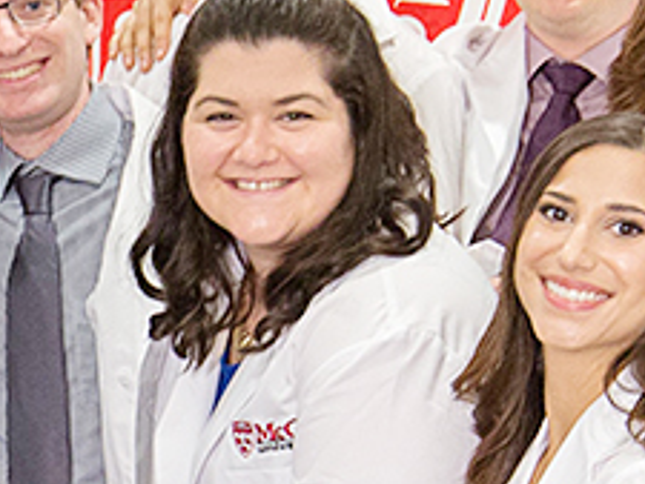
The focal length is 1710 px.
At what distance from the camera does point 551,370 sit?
2.35 metres

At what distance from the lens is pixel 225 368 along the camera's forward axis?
2607 millimetres

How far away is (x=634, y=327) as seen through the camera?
231 cm

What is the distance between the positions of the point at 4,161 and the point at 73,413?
486 mm

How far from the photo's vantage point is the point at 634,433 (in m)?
2.21

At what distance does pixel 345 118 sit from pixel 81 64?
0.73 metres

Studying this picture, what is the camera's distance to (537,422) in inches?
94.0

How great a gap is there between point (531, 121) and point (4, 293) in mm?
1186

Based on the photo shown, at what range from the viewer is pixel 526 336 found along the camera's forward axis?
2.39m

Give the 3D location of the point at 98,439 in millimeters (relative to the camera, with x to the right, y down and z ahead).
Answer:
(-388, 346, 2973)

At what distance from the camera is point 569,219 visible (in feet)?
7.62

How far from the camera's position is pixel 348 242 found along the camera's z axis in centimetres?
250

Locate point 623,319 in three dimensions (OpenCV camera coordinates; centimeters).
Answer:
(37, 10, 229)

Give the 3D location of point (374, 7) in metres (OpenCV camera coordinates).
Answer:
(0.10, -0.52, 3.87)

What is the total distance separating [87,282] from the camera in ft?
9.99

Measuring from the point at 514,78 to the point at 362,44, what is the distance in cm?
119

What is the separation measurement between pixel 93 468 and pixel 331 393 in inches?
30.3
